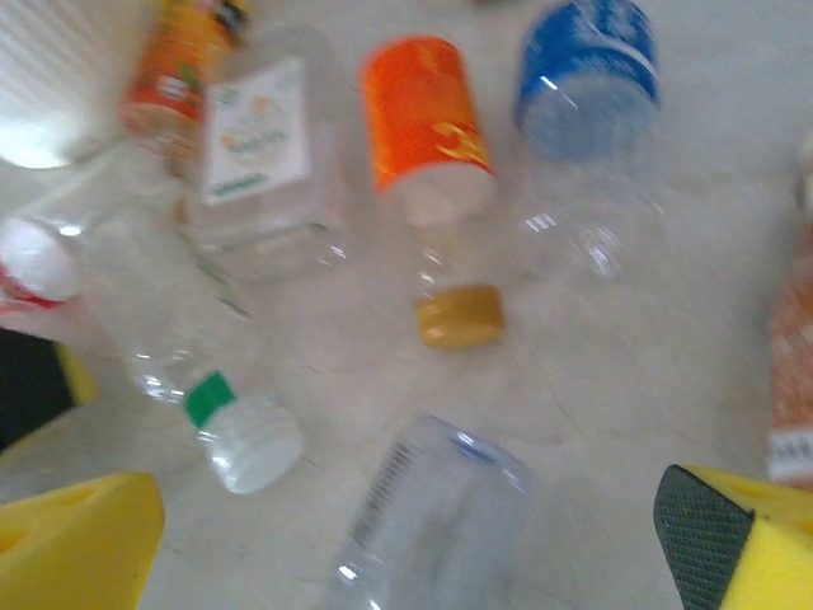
Input: If this picture were rotated 90 degrees clockwise, which of the yellow cap at (459, 318) or the orange NFC bottle at (433, 174) would be further left?
Options: the yellow cap | the orange NFC bottle
Output: the yellow cap
Input: Trimming the image from the top edge downward, which of the orange NFC bottle at (433, 174) or the yellow cap at (459, 318) stays visible longer?
Options: the orange NFC bottle | the yellow cap
Output: the yellow cap
